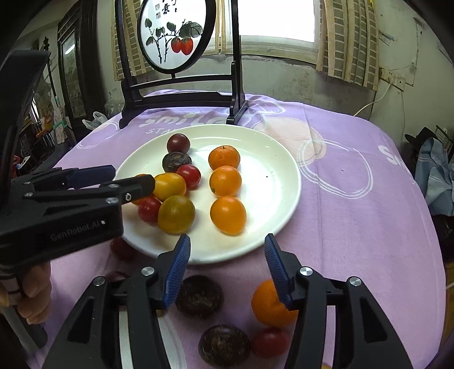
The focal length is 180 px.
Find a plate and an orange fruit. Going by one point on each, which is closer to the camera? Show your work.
Plate: pixel (270, 191), depth ≈ 22.3 cm
Orange fruit: pixel (227, 212), depth ≈ 16.9 cm
Depths: 16.9 < 22.3
Closer to the camera: orange fruit
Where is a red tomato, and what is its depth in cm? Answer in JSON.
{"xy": [273, 340], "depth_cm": 9.5}
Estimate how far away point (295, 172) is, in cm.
20.9
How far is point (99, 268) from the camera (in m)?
0.16
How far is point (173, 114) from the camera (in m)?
0.42
